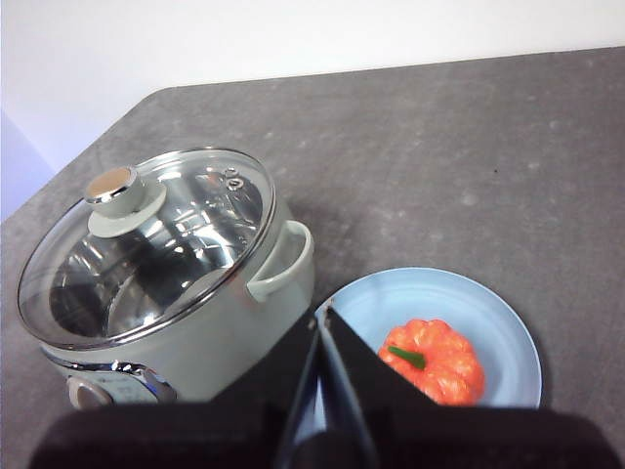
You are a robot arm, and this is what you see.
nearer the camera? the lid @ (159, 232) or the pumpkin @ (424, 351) The pumpkin.
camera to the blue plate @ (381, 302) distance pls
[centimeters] 42.8 cm.
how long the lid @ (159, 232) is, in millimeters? 233 mm.
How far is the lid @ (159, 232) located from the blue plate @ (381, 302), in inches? 9.8 in.
